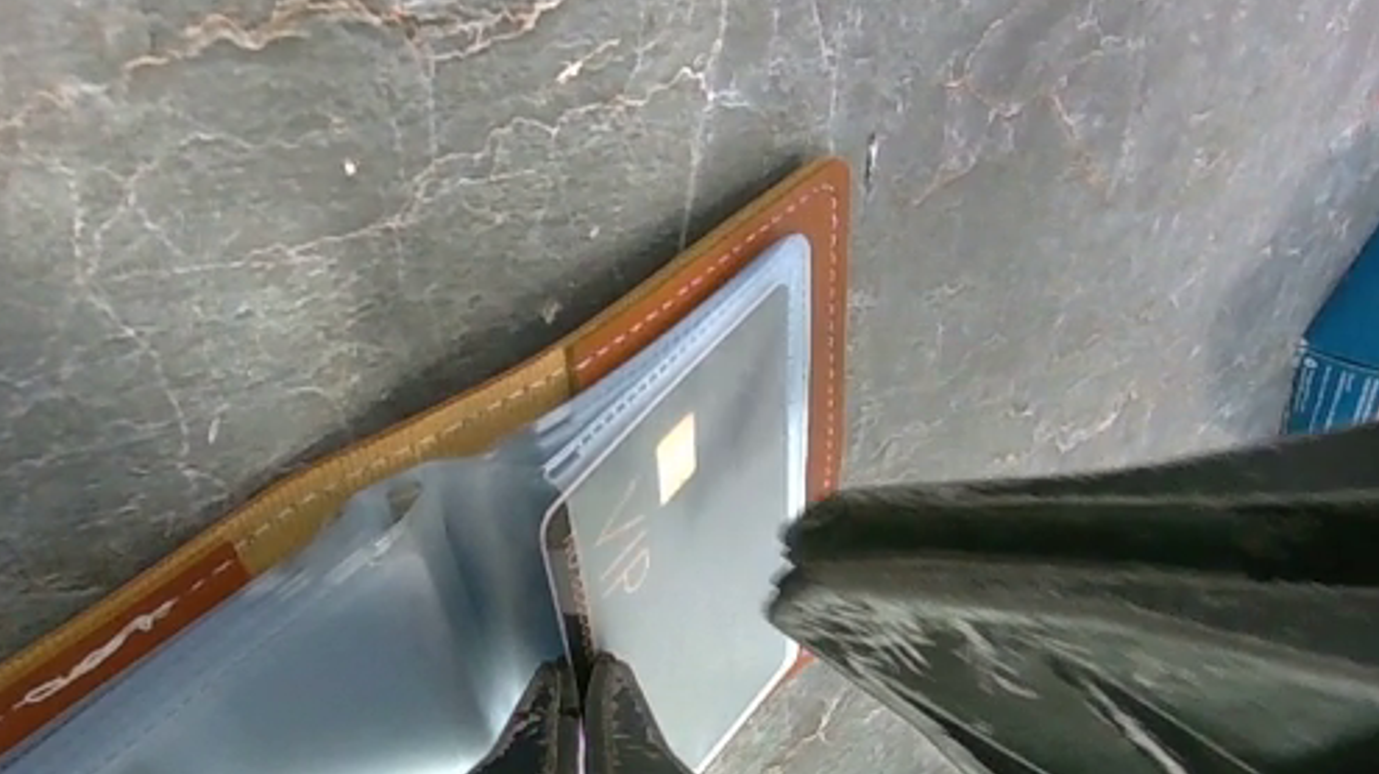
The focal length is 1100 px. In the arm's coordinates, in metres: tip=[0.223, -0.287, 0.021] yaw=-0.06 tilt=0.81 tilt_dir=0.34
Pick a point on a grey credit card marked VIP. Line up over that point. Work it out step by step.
Grey credit card marked VIP: at (683, 533)
Going straight down, the gripper lands at: (514, 647)
Offset right in the image ~ 0.026 m
Offset up in the image ~ 0.012 m
Image right, in the arm's axes = (cos(yaw), sin(yaw)) = (cos(-0.06), sin(-0.06)) = (0.998, -0.060)
Image up, in the arm's axes = (-sin(yaw), cos(yaw)) = (0.060, 0.998)
Move = offset right * image right + offset up * image up = 0.026 * (0.998, -0.060) + 0.012 * (0.060, 0.998) = (0.027, 0.010) m
Target = tip + move = (0.223, -0.287) + (0.027, 0.010) = (0.250, -0.277) m
Length of the move = sqrt(0.027**2 + 0.010**2) = 0.029 m
Lined up to begin with (within 0.02 m)? 0.029 >= 0.02, so no
